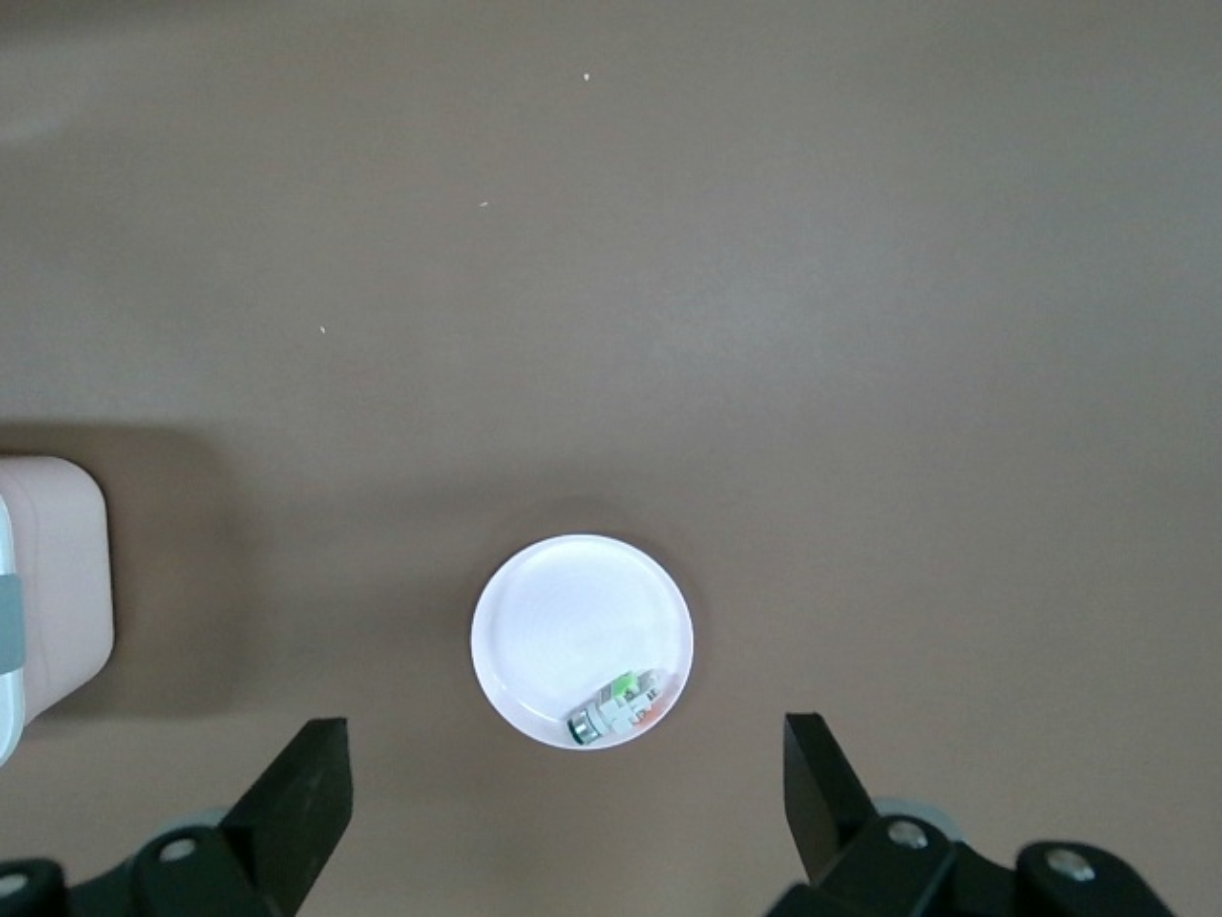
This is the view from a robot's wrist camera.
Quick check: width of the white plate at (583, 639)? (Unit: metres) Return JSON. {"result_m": 0.187}
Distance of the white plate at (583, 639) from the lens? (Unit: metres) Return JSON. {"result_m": 0.627}
